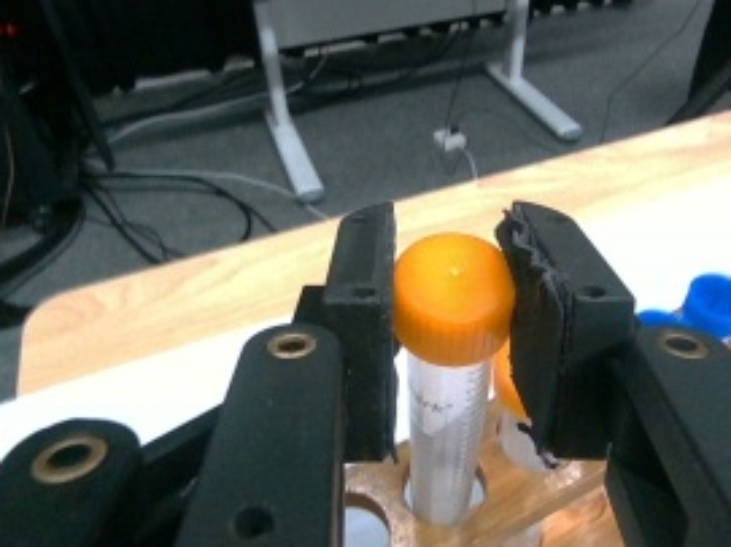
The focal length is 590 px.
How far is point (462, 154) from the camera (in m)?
1.55
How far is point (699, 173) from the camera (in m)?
0.45
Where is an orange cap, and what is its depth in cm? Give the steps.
Location: (454, 292)
Edges: (454, 235), (454, 365)
Size in the image = 365 − 235 = 130 px
Real size ≈ 2.1 cm
Depth = focal length × real size ÷ size in the image = 590 × 2.1 ÷ 130 = 9.5 cm
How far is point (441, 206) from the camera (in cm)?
42.7
